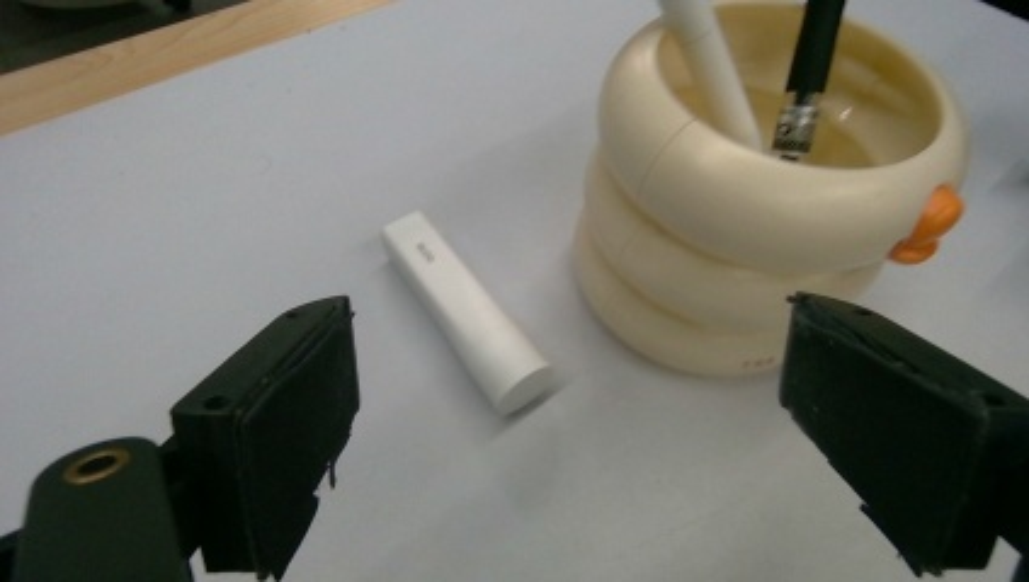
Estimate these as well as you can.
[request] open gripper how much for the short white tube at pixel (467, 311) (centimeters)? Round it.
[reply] 2 centimeters
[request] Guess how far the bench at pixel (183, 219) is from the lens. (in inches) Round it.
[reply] 9 inches
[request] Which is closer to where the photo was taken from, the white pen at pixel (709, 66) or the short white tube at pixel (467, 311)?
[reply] the white pen
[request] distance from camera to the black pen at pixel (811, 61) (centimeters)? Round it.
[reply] 16 centimeters
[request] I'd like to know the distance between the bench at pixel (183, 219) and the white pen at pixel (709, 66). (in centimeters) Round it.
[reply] 23 centimeters
